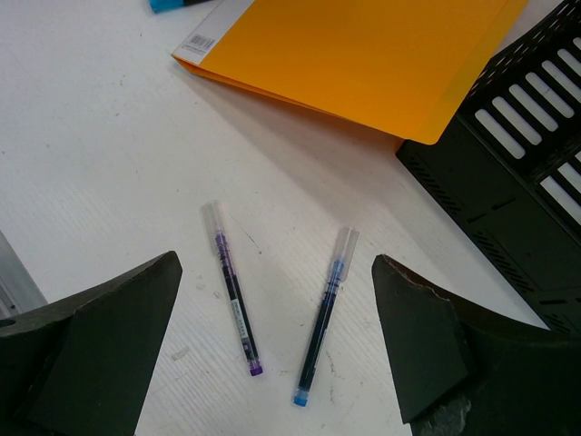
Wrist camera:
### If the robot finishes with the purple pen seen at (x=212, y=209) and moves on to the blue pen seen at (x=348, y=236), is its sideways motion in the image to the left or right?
right

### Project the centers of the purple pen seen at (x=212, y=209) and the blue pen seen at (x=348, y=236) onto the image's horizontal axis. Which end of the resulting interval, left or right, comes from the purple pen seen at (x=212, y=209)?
left

